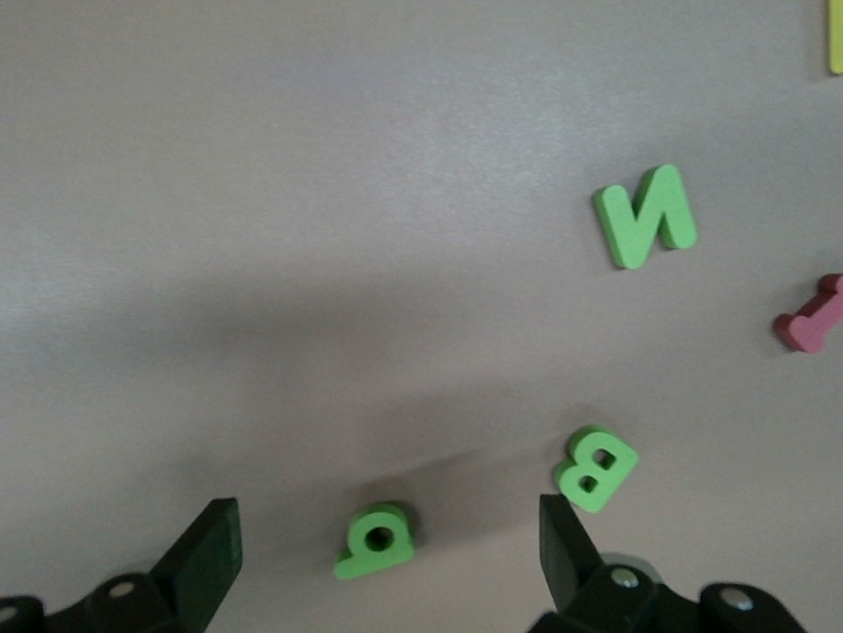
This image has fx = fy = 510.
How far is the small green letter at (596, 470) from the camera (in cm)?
20.6
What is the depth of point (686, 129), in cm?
18.7
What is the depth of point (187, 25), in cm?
17.1
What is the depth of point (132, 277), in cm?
18.3
